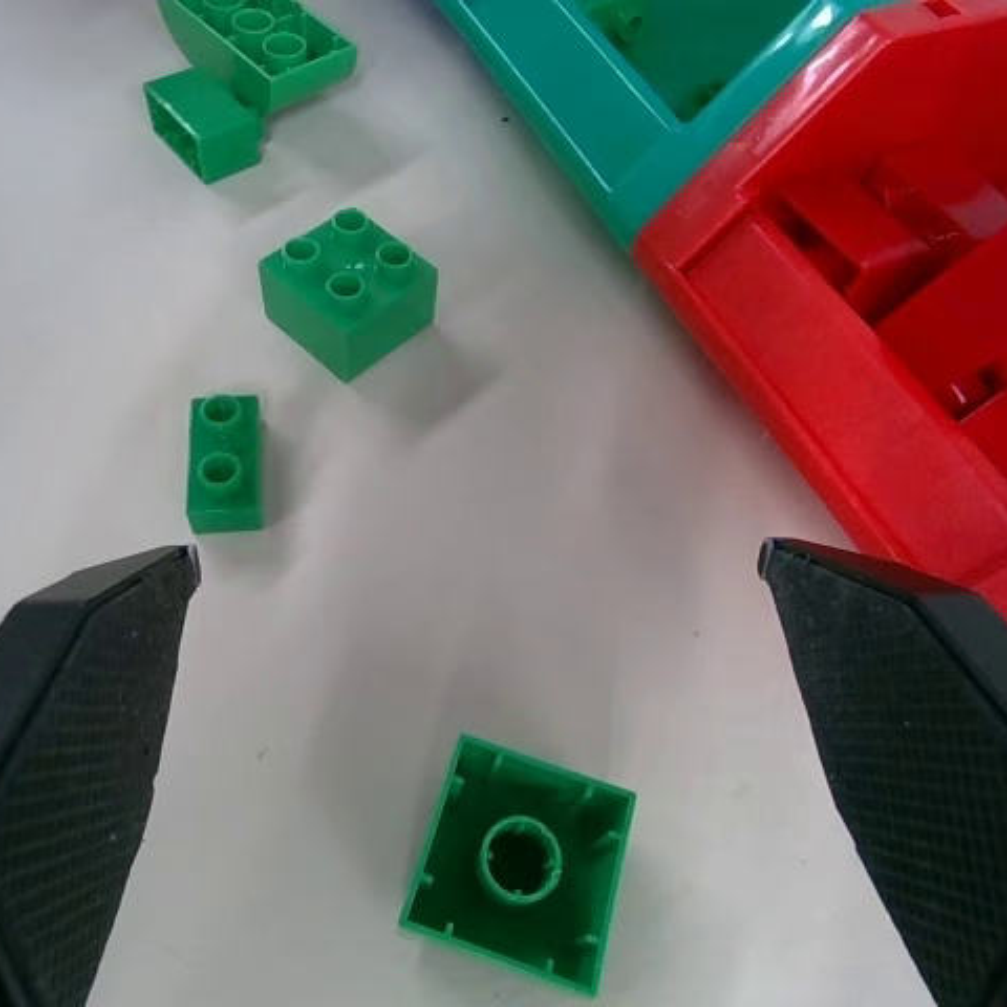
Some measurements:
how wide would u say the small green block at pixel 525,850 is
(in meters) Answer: 0.032 m
